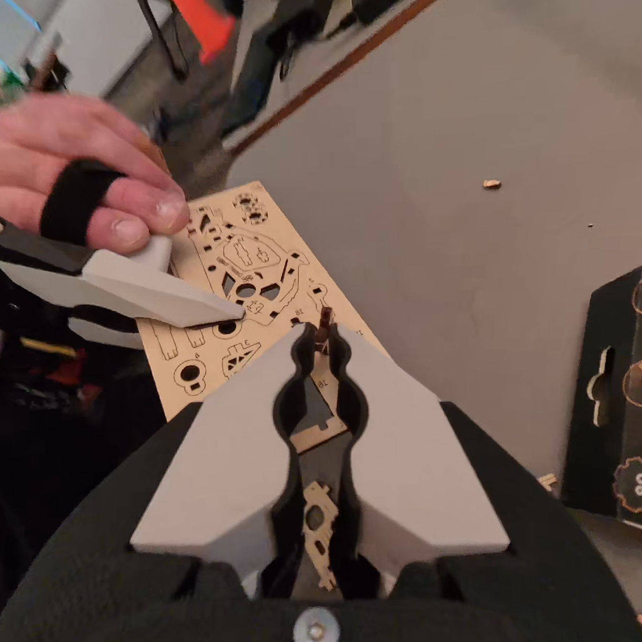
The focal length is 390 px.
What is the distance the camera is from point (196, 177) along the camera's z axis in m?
2.379

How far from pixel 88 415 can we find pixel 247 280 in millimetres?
300

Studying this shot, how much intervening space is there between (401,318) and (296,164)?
21.8 centimetres

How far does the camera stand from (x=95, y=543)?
59 millimetres

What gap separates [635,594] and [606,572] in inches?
4.17

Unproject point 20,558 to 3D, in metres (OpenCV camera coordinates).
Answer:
(-0.177, 0.141, 0.213)

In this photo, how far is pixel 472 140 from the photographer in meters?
0.261

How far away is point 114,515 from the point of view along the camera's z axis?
0.064 meters

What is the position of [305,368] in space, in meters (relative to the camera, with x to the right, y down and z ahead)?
(-0.005, 0.017, 0.127)

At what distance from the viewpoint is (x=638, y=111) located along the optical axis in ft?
0.667

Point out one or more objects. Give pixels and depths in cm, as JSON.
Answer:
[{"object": "grey table", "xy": [510, 101], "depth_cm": 25.6}, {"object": "sheet", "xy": [260, 261], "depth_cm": 19.8}]

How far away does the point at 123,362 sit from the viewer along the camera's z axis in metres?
0.414

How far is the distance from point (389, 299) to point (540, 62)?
0.556 ft

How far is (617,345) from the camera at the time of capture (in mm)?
144

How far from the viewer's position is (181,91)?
3.248 m
